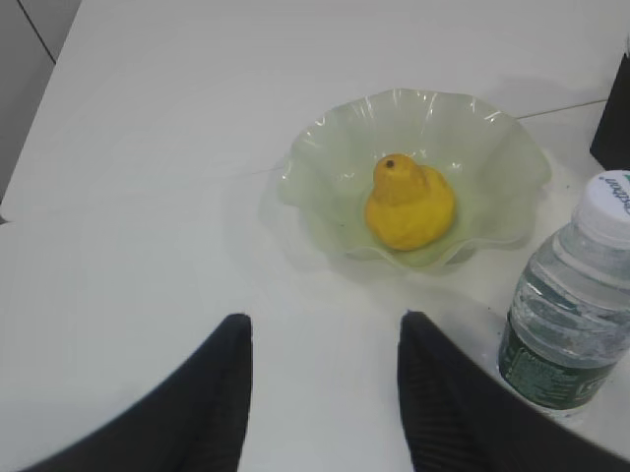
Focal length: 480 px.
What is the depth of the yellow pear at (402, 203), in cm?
39.5
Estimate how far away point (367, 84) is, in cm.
59.6
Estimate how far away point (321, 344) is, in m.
0.37
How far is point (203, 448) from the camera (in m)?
0.07
